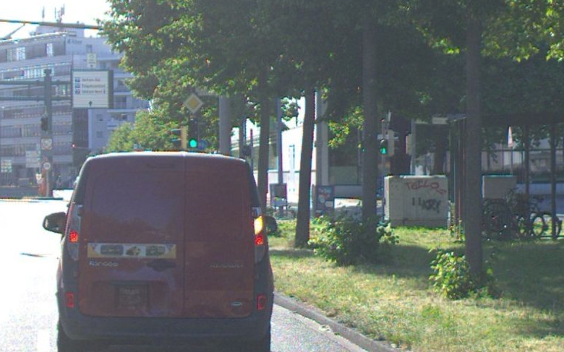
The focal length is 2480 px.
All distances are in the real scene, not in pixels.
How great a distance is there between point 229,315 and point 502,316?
24.0 feet

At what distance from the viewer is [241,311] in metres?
19.3

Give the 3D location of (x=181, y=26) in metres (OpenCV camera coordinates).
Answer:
(-2.27, -3.38, 56.42)

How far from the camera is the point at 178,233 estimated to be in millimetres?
19236

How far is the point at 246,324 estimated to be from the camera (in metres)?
19.3

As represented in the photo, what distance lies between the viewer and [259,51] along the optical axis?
51.2 m

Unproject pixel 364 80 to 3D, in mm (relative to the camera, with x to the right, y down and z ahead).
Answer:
(1550, -1780, 46641)

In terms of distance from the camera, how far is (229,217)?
63.2 feet

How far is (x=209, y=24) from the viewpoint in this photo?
1913 inches

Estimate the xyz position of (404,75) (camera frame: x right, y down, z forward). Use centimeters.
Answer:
(235, -192, 4763)

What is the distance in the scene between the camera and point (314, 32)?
147ft

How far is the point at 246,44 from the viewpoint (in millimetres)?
51205

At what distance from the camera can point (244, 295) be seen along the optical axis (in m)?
19.2
